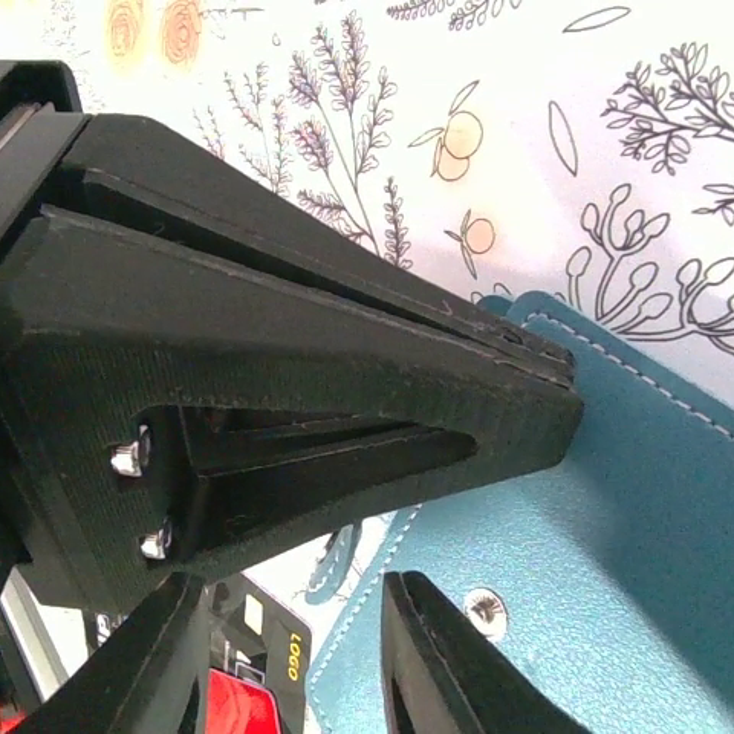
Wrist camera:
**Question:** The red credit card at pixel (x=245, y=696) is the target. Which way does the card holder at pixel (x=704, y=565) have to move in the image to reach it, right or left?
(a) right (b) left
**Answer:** b

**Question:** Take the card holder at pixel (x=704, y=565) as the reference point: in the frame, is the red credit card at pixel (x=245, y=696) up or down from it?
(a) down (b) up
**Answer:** a

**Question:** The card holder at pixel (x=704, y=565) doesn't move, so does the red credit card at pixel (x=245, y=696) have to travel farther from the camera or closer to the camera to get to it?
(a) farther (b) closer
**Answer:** b

